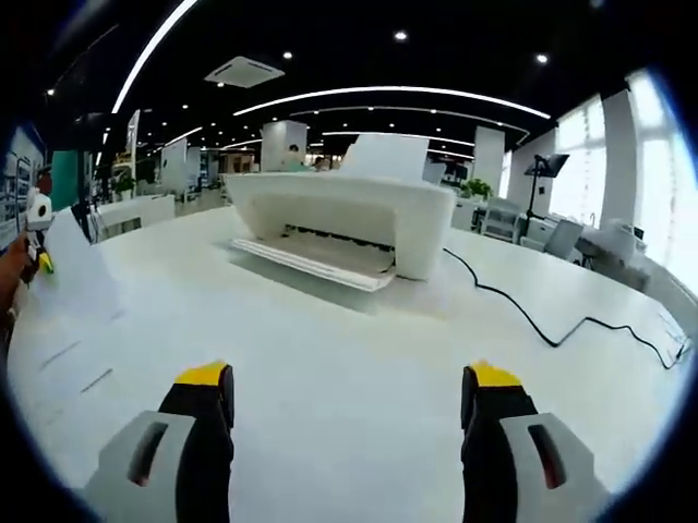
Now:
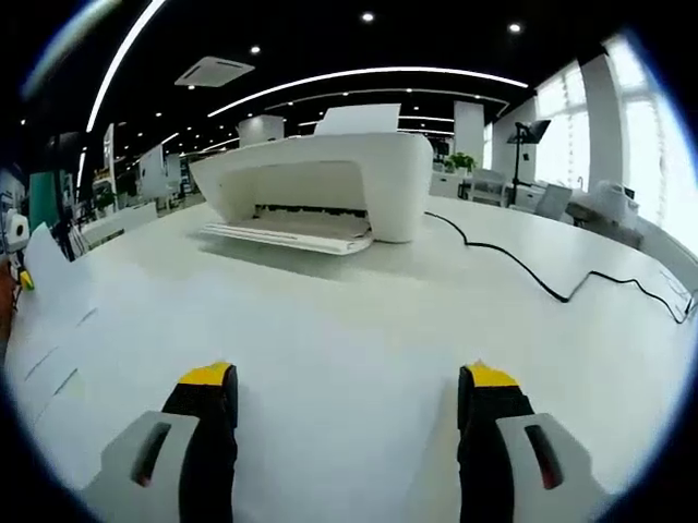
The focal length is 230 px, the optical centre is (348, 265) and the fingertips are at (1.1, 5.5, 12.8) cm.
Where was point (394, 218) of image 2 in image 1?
[417, 261]
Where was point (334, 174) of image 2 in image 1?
[366, 212]
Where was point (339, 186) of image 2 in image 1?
[369, 223]
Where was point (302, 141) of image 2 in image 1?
[340, 179]
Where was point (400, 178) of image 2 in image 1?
[427, 228]
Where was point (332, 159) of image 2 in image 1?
[367, 201]
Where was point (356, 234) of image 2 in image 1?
[381, 269]
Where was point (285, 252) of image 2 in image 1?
[314, 278]
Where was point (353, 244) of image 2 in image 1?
[380, 281]
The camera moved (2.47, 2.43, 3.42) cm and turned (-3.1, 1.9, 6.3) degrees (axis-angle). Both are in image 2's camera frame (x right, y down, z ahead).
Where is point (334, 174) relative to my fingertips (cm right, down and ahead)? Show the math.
In image 1: (366, 212)
Lens distortion: too large to triangulate
Depth by eye ≈ 29.1 cm
Right of the camera ≈ -1.8 cm
Down from the camera ≈ -12.1 cm
From the fingertips = (right, down, depth) − fingertips = (-1.8, -12.1, 29.1) − (1.1, 5.5, 12.8) = (-2.9, -17.6, 16.3) cm
Between the fingers? no
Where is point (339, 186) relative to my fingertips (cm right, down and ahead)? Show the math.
In image 1: (369, 223)
Lens distortion: too large to triangulate
Depth by eye ≈ 31.1 cm
Right of the camera ≈ -1.2 cm
Down from the camera ≈ -11.0 cm
From the fingertips = (right, down, depth) − fingertips = (-1.2, -11.0, 31.1) − (1.1, 5.5, 12.8) = (-2.3, -16.5, 18.3) cm
Between the fingers? no
